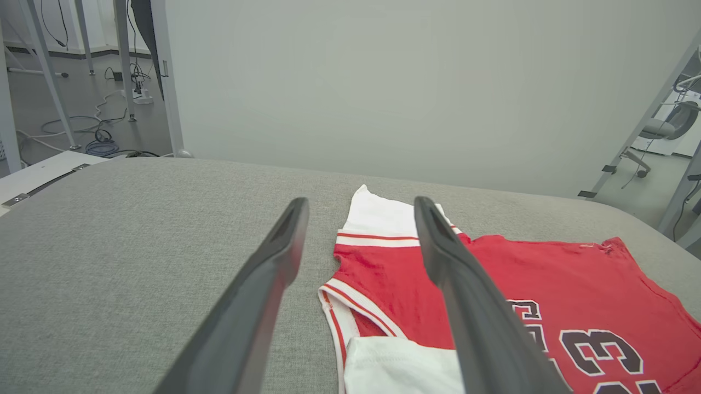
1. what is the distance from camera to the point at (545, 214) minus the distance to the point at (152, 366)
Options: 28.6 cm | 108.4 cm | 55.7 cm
28.6 cm
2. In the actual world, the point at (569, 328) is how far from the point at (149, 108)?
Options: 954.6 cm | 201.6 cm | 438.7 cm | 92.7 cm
201.6 cm
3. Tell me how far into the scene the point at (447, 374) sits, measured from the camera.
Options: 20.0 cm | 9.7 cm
20.0 cm
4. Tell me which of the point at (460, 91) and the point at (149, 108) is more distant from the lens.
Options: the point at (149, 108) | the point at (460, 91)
the point at (149, 108)
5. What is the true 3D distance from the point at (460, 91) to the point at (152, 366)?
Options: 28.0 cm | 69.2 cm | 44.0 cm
69.2 cm
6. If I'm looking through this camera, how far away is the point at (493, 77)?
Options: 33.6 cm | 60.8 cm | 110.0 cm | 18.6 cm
60.8 cm
